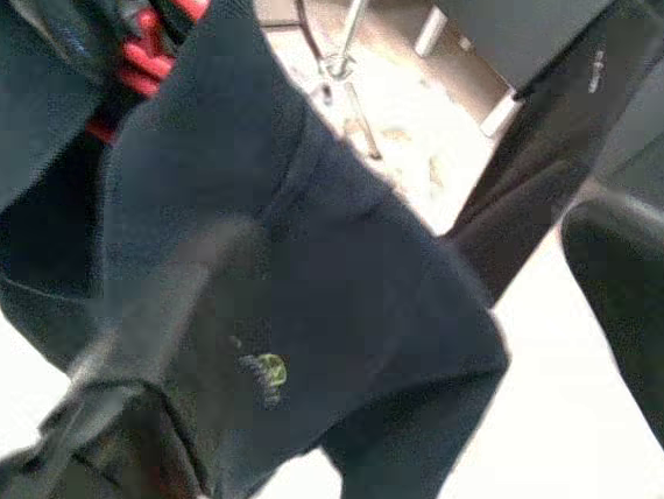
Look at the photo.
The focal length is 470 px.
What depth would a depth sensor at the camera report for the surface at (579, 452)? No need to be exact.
90 centimetres
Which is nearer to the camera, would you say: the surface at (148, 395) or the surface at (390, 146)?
the surface at (148, 395)
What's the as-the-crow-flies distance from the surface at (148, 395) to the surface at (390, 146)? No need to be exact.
114 centimetres
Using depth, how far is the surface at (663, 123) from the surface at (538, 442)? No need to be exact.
67 centimetres
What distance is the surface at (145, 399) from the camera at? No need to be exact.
7 centimetres
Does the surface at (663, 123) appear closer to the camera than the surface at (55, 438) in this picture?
no
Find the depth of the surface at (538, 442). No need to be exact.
89 centimetres
